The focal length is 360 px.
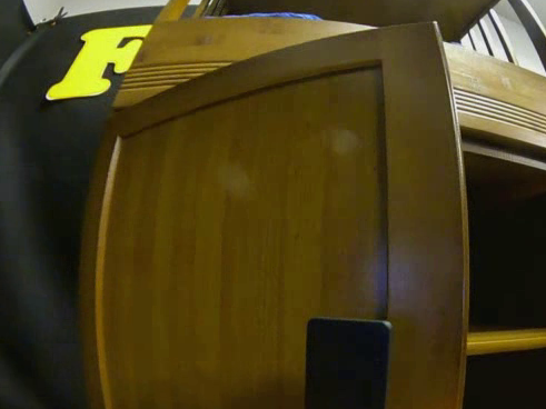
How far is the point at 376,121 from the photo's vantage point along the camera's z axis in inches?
6.81

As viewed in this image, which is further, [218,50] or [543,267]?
[543,267]

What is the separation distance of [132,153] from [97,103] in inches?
26.32

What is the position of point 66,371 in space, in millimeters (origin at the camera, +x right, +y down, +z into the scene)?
(-475, 367, 604)

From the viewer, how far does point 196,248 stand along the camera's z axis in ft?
0.662

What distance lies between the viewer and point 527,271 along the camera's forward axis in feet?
1.342

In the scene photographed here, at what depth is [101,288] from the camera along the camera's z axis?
0.242m

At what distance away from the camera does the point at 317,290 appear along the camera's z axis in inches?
6.19

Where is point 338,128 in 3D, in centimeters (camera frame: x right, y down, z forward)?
(3.2, -4.6, 18.0)

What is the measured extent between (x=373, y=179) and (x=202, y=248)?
4.03 inches

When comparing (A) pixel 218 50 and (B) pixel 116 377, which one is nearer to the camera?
(B) pixel 116 377

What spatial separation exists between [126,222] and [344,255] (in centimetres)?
16.2

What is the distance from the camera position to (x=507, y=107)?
322mm

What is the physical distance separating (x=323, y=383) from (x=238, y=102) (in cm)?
18.5

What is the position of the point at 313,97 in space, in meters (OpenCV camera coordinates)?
(0.020, -0.069, 0.192)

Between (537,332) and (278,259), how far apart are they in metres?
0.325

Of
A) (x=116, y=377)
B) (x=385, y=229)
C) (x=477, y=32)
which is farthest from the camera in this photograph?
(x=477, y=32)

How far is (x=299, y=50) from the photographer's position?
205 mm

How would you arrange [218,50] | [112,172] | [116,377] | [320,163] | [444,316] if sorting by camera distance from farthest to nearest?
[218,50] > [112,172] > [116,377] > [320,163] > [444,316]

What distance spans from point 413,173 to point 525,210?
417 millimetres

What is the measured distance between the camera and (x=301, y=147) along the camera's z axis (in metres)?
0.186

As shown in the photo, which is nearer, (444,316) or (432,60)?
(444,316)

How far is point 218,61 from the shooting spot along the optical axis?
1.078ft
